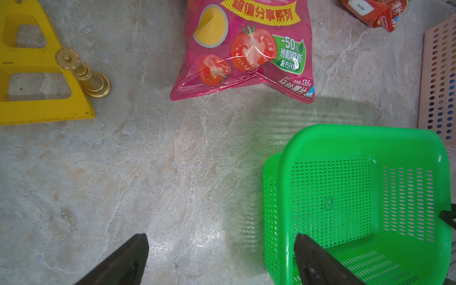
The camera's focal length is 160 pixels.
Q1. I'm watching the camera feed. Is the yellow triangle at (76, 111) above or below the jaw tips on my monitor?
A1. The yellow triangle at (76, 111) appears above the jaw tips in the 2D image.

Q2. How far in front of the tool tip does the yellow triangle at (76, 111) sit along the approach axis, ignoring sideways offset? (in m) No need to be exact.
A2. Roughly 0.12 metres ahead of the tips.

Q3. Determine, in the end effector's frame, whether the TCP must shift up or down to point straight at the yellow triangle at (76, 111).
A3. You'd move up.

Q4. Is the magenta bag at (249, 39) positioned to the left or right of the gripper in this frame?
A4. Right, no doubt.

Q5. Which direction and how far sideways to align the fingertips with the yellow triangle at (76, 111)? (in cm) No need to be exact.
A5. Maybe 17 centimetres to the left.

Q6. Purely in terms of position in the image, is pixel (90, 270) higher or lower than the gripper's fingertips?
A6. Pixel (90, 270) is lower in the image.

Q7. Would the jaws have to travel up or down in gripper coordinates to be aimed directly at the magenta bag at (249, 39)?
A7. It's up.

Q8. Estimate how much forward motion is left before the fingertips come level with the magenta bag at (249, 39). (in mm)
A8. About 143 millimetres.

